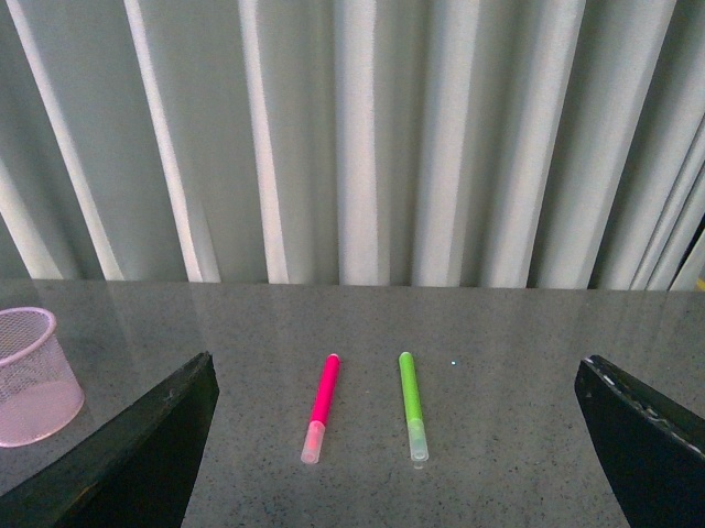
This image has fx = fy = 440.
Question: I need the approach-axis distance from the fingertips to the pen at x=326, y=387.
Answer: 25.6 cm.

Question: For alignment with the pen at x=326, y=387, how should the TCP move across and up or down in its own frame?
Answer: Left by 3.6 cm, down by 26.4 cm.

